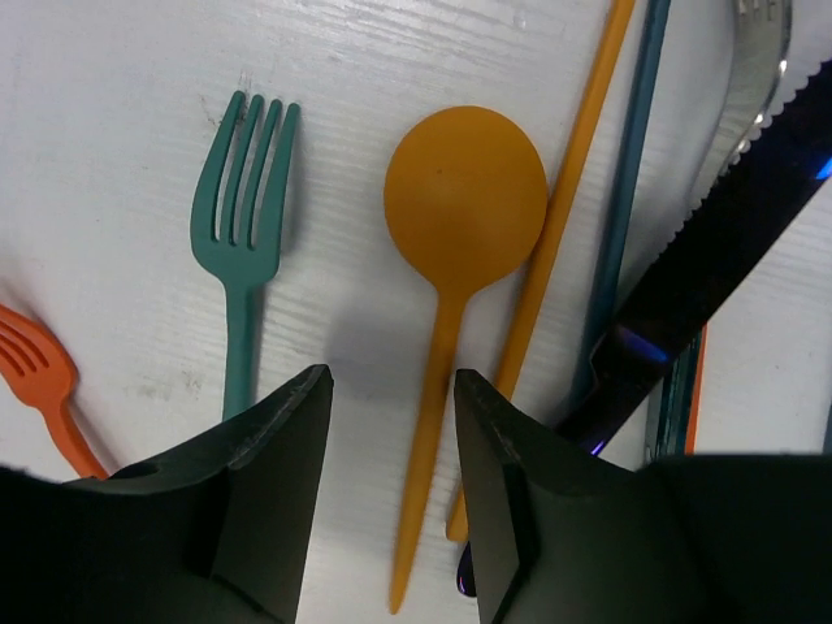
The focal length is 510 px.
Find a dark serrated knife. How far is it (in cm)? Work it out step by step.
Pixel: (735, 241)
Opposite edges: (677, 231), (738, 282)
Apparent span = sqrt((738 - 677)^2 + (282 - 231)^2) = 80 px
True span: about 1.9 cm
Depth = focal length * true span / apparent span = 510 * 1.9 / 80 = 12.1 cm
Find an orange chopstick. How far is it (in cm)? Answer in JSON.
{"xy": [560, 215], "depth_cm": 13.1}
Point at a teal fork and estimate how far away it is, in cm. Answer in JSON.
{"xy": [243, 215], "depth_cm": 12.6}
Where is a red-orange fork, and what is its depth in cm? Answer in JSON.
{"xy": [39, 378], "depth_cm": 15.5}
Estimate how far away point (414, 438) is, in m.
0.16
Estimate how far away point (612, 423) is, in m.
0.14
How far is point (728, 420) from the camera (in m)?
0.15
